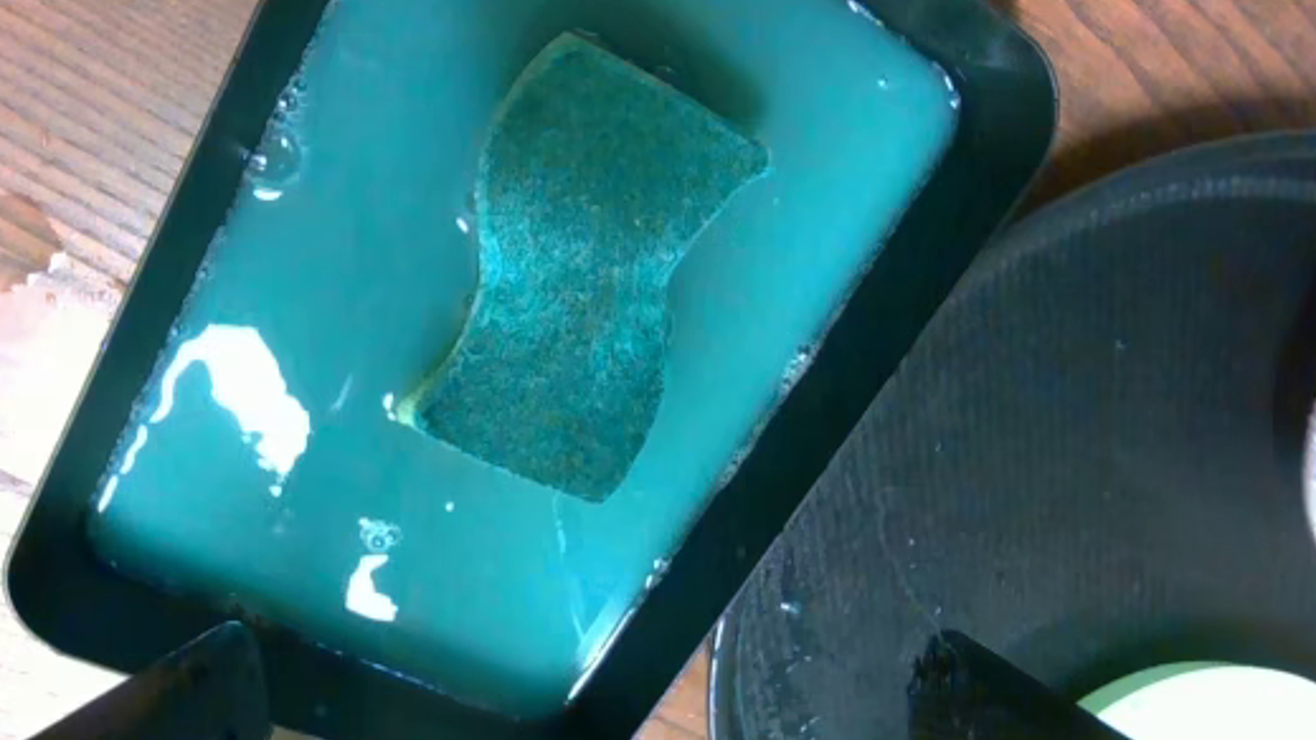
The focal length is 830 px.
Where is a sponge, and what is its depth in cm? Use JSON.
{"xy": [614, 165], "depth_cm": 21.3}
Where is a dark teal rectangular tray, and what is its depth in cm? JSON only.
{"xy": [107, 619], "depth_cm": 24.0}
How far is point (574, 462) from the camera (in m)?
0.239
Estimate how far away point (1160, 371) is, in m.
0.292
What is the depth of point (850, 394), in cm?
24.7
